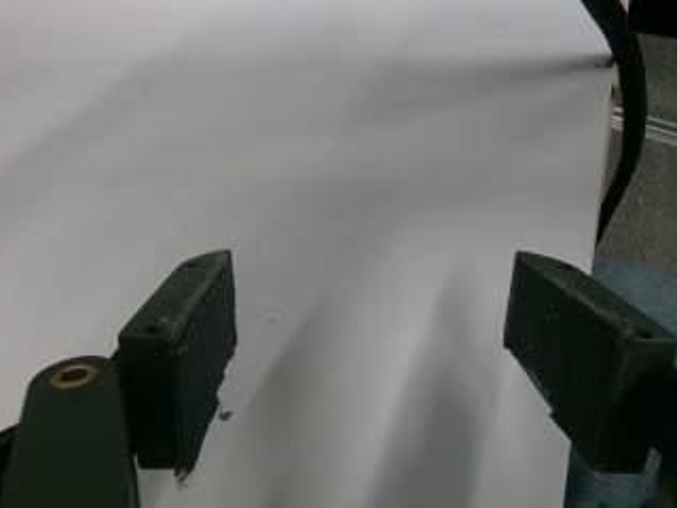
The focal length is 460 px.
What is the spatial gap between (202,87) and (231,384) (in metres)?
0.126

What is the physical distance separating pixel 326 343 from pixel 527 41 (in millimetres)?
179

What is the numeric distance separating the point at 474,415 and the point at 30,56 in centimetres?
22.5

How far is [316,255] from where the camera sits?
0.139 m

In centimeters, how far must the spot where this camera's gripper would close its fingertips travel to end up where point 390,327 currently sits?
2.0

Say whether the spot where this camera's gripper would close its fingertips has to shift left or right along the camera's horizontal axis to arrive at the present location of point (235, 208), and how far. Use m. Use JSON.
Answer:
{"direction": "left", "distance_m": 0.042}

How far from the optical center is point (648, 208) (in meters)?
0.981

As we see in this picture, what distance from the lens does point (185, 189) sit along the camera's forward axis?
15.3 cm

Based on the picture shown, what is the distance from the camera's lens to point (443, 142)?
0.170 meters

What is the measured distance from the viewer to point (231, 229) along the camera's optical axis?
0.143 metres

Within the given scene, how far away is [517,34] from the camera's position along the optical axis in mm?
216

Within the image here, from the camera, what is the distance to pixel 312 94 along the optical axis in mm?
185

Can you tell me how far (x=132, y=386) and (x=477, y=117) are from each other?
15.9 cm

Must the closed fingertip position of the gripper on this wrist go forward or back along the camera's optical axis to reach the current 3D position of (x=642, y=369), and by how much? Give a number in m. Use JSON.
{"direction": "back", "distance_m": 0.046}

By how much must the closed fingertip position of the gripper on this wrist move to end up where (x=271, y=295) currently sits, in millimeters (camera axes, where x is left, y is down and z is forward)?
(28, 5, 18)

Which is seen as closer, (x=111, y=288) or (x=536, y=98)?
(x=111, y=288)

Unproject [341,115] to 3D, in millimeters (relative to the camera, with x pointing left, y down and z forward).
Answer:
(-1, -54, 178)

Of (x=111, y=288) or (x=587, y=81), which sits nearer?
(x=111, y=288)

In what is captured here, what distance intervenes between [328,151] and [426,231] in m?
0.047

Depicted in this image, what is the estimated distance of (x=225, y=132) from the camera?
16.9 centimetres

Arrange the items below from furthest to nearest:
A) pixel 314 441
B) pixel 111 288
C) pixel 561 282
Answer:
pixel 111 288
pixel 314 441
pixel 561 282

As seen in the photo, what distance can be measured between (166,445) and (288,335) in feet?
0.188

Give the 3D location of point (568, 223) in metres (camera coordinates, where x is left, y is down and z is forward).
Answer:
(-0.075, -0.010, 0.150)

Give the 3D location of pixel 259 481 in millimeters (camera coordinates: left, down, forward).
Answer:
(18, 51, 102)

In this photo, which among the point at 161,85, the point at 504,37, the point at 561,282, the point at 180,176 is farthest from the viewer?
the point at 504,37

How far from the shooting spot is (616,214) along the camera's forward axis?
0.967 m

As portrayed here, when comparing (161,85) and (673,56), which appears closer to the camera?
(161,85)
